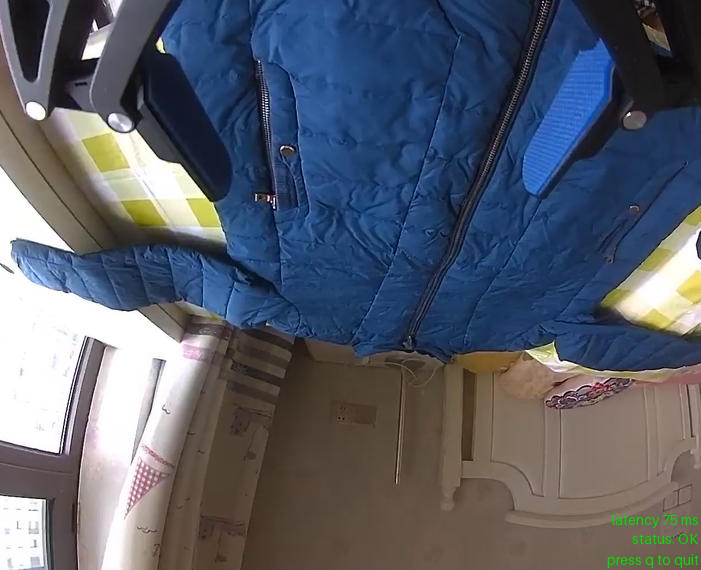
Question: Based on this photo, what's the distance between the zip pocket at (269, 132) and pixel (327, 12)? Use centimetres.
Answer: 12.9

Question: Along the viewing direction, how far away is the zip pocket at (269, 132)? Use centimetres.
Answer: 28.5

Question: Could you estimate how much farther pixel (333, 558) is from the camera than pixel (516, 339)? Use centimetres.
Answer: 44.1

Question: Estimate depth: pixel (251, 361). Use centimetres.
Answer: 107.5

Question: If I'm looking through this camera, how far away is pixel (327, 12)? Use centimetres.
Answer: 17.5

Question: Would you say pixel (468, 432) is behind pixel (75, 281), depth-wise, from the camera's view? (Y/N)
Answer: Y

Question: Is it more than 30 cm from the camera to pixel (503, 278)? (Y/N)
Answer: Y

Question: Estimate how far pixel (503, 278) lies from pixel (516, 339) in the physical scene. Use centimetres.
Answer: 23.6

